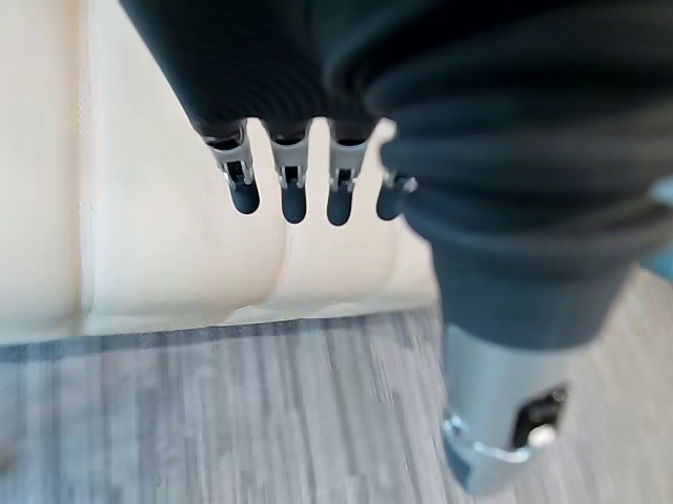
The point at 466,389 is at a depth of 73 millimeters.
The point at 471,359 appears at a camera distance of 68 millimeters.
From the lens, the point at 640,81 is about 40 millimeters away.
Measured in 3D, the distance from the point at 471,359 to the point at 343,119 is 72 millimeters.
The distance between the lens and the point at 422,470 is 915 millimeters.
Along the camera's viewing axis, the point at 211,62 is 70 millimeters out.
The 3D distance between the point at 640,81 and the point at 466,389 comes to 60 millimeters.
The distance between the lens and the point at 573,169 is 46 millimeters.
